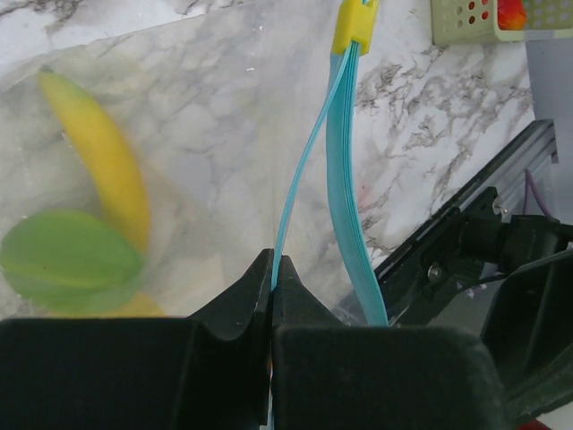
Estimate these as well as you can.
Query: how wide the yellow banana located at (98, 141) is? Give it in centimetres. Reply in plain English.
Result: The width of the yellow banana located at (98, 141) is 3 cm.
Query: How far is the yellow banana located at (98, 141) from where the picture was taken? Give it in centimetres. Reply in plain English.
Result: The range from the camera to the yellow banana located at (98, 141) is 26 cm.
